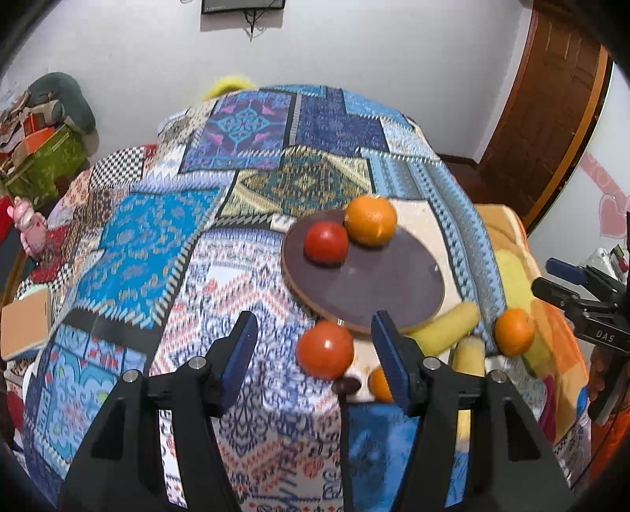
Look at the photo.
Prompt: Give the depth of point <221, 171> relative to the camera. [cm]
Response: 39 cm

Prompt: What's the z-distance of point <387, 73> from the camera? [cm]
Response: 113 cm

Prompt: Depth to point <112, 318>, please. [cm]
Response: 18 cm

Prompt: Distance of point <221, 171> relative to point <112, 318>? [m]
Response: 0.30 m

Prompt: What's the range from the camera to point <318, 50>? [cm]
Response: 96 cm

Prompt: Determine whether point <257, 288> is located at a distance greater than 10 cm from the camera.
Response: Yes

